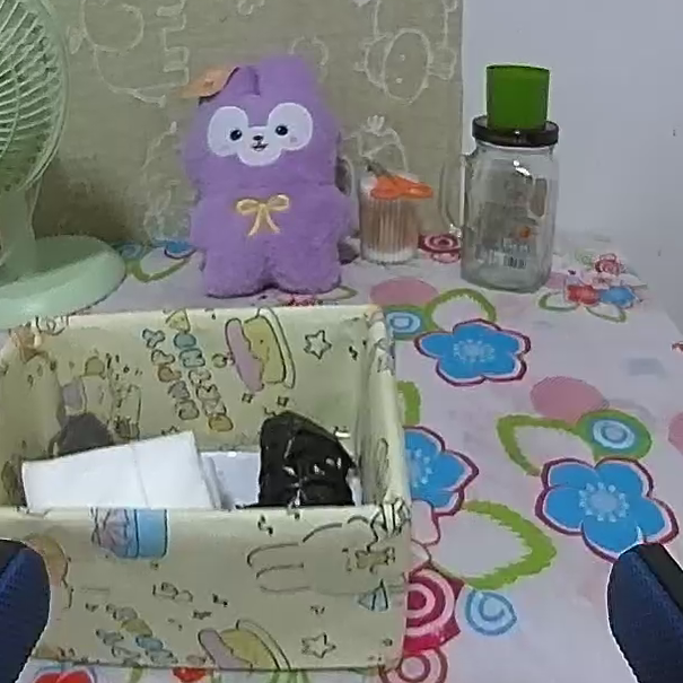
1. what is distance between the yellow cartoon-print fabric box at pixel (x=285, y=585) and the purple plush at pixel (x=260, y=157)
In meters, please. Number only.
0.407
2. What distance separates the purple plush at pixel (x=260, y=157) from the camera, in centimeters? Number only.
56.2
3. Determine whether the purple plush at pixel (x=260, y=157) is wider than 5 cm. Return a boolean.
true
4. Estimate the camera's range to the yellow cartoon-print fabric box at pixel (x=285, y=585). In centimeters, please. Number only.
23.9
